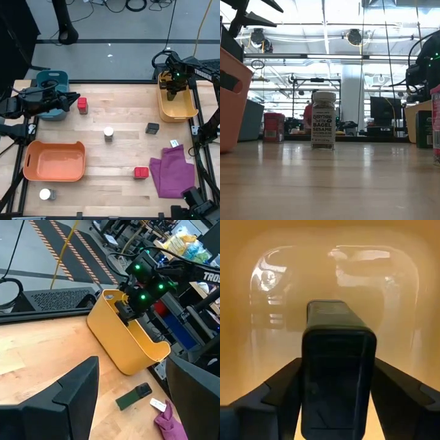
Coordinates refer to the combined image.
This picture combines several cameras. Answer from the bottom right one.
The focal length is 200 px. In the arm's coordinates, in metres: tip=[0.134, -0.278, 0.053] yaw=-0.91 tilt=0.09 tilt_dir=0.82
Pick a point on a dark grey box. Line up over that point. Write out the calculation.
Dark grey box: at (336, 366)
Going straight down, the gripper lands at: (336, 364)
Gap right in the image: about -0.002 m
Gap up in the image: about 0.010 m
Image right, in the arm's axes = (cos(yaw), sin(yaw)) = (cos(-0.91), sin(-0.91)) = (0.614, -0.790)
Image up, in the arm's axes = (-sin(yaw), cos(yaw)) = (0.790, 0.614)
Move = gap right * image right + gap up * image up = -0.002 * (0.614, -0.790) + 0.010 * (0.790, 0.614) = (0.007, 0.008) m
Target = tip + move = (0.134, -0.278) + (0.007, 0.008) = (0.141, -0.270) m
Length of the move = sqrt(0.007^2 + 0.008^2) = 0.011 m
Lined up before moving (within 0.02 m)? 0.011 < 0.02, so yes
